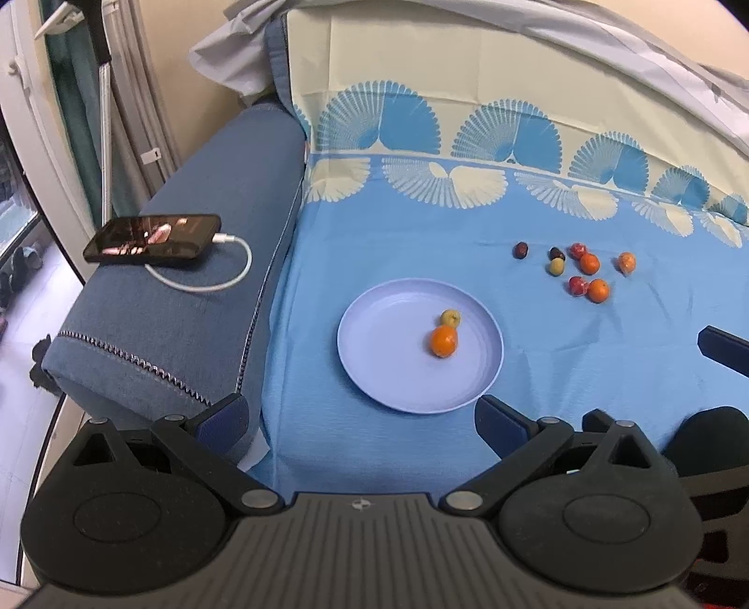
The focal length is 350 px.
Could you estimate how far the small yellow fruit at (x=451, y=318) is from the camera? Tell me briefly.

Around 43.7 cm.

Could you estimate how far the phone is from the camera? Tell me briefly.

Around 31.3 cm.

Could you estimate how far the plate is from the camera? Tell me briefly.

Around 44.4 cm.

Is the plate small enough across to fit a 50 cm opening?

yes

